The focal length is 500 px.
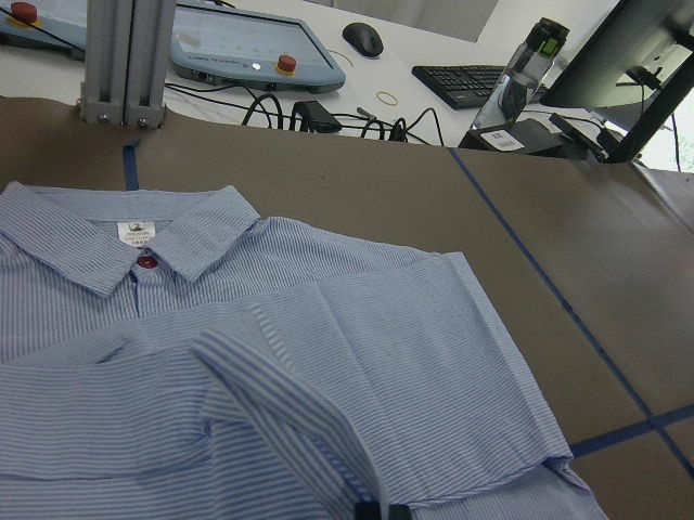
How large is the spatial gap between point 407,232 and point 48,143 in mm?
326

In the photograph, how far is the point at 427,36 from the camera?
130.0 cm

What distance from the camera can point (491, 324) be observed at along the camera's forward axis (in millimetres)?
438

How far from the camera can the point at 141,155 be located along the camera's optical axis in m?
0.442

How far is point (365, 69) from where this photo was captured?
3.325 feet

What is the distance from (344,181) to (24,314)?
0.318 meters

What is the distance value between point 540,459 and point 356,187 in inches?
12.16

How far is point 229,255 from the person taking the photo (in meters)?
0.401

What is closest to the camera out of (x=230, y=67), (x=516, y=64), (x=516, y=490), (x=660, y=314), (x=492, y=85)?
(x=516, y=490)

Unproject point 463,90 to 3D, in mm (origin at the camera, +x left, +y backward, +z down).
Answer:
(-251, -1093, -374)

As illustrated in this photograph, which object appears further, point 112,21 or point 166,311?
point 112,21

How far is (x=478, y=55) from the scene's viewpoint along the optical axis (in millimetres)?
1341

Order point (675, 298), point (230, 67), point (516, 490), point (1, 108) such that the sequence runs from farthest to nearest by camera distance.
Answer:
point (230, 67) > point (675, 298) > point (1, 108) > point (516, 490)

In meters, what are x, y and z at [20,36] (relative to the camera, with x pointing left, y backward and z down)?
(0.417, -0.638, -0.289)

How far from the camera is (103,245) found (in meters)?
0.362

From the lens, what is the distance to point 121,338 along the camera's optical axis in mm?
318

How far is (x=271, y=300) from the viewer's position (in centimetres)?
38.2

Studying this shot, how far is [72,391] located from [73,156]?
21.5 cm

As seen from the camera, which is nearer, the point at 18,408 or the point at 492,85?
the point at 18,408

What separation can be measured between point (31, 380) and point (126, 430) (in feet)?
0.198

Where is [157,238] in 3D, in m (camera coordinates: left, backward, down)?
(0.142, -0.377, -0.018)

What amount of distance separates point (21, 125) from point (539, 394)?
0.468m

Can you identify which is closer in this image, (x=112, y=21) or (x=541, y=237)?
(x=112, y=21)
